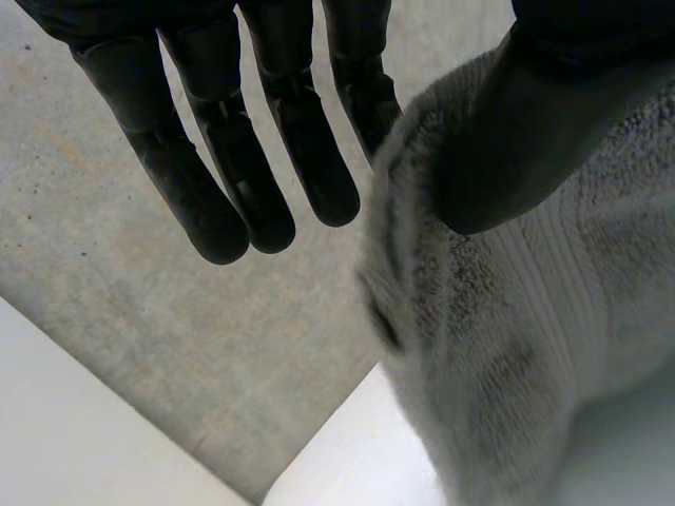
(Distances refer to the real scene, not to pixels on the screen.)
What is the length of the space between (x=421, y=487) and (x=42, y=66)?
0.78 metres

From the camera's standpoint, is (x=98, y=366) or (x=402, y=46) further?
(x=402, y=46)

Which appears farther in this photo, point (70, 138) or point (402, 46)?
point (402, 46)

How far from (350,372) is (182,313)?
0.960 ft

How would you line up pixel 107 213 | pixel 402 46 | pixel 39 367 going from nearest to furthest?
pixel 39 367
pixel 107 213
pixel 402 46

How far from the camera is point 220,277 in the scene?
66.8cm

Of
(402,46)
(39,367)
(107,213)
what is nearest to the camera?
(39,367)

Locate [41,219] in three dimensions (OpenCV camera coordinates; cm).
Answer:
(-44.9, -5.6, 62.1)

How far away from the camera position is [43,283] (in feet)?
2.03

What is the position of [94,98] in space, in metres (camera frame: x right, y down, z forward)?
(-0.379, -0.246, 0.638)

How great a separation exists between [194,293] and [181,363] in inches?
4.40

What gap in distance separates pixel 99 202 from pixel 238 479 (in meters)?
0.49

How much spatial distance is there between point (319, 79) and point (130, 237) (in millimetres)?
404

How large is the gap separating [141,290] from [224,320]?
5.32 inches

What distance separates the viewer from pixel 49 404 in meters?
0.52

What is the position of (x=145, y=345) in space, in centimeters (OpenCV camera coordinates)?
(-30.3, 13.9, 64.4)

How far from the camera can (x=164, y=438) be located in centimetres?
63.0

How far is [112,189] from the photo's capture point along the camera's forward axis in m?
0.64

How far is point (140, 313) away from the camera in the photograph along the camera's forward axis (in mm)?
644

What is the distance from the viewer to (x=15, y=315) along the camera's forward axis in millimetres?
601

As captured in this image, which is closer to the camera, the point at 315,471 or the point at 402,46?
the point at 315,471

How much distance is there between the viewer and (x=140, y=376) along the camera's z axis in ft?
2.11

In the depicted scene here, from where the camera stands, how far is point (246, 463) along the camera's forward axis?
67.0 centimetres
